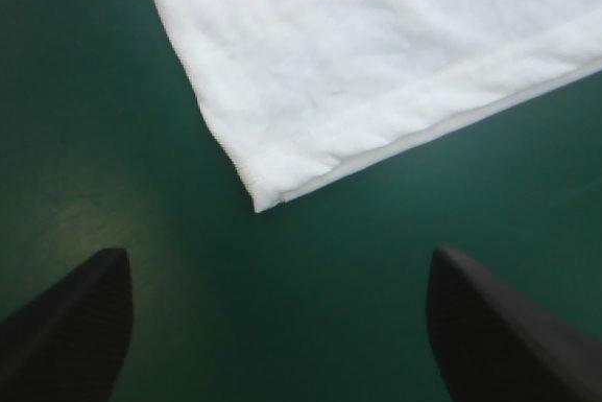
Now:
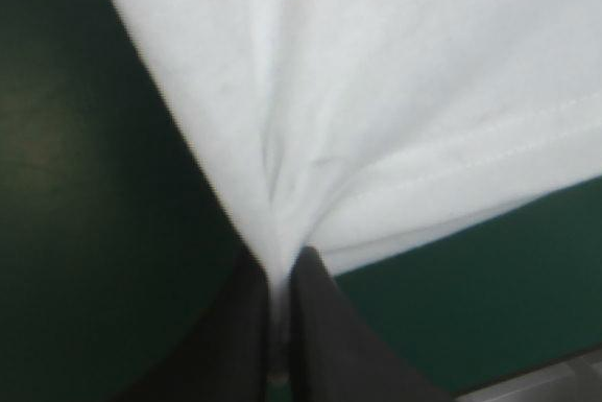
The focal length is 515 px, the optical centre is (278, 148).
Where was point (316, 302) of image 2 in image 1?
on the gripper
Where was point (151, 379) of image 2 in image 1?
on the gripper
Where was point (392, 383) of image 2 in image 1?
on the gripper
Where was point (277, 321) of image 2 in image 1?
on the gripper
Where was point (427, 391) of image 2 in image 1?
on the gripper
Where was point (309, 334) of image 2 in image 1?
on the gripper
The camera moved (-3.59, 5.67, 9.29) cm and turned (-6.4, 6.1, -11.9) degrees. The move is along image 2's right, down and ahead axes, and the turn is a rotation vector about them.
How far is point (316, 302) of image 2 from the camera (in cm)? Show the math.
Same point in image 1: it moves with the camera, so can't triangulate
Estimated depth ≈ 9.0 cm
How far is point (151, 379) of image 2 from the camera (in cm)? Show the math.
Same point in image 1: it moves with the camera, so can't triangulate
Estimated depth ≈ 6.8 cm
